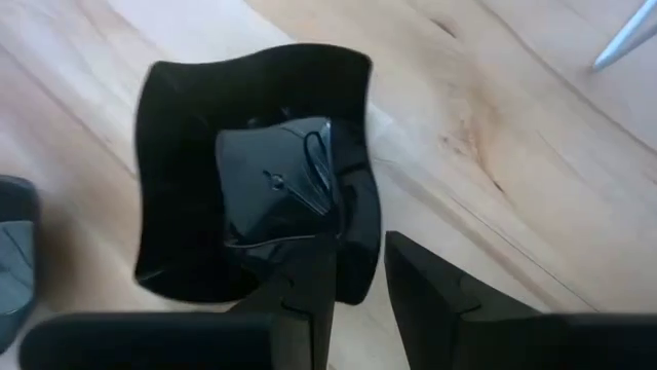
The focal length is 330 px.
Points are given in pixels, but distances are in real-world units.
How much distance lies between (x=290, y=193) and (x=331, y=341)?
0.070m

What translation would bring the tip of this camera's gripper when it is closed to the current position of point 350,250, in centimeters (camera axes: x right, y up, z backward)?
(-0.3, -0.3, -0.3)

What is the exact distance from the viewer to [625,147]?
0.416 feet

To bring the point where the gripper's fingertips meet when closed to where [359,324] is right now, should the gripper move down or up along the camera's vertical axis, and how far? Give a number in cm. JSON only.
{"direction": "down", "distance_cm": 4.0}

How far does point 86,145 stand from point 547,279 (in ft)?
0.764

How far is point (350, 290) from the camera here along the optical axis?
113mm

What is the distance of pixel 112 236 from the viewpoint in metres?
0.175

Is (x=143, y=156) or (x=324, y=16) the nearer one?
(x=143, y=156)

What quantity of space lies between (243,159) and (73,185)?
12.3 centimetres

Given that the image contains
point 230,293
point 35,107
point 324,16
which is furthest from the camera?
point 35,107

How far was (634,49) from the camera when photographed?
13.1 centimetres

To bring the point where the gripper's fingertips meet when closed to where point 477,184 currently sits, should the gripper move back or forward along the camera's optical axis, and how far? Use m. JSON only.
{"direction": "forward", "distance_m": 0.028}

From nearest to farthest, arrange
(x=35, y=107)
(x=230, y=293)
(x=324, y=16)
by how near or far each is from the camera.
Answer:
(x=230, y=293) → (x=324, y=16) → (x=35, y=107)

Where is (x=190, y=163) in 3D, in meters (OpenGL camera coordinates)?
(-0.054, 0.009, -0.131)

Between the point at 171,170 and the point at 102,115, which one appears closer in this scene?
the point at 171,170

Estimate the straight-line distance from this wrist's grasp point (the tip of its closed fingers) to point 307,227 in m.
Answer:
0.019

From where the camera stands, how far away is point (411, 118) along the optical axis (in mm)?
148

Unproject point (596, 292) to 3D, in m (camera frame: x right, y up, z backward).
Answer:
(0.099, -0.039, -0.122)

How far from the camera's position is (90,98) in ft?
0.613

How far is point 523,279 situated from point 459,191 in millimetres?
41

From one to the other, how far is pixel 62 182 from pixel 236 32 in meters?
0.127

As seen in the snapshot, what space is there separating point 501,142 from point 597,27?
61 mm

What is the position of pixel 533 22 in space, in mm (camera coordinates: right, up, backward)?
(87, 70, -141)

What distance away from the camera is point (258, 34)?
17.1cm

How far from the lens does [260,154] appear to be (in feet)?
0.404

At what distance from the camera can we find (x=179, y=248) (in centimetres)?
12.6

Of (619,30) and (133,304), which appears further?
(133,304)
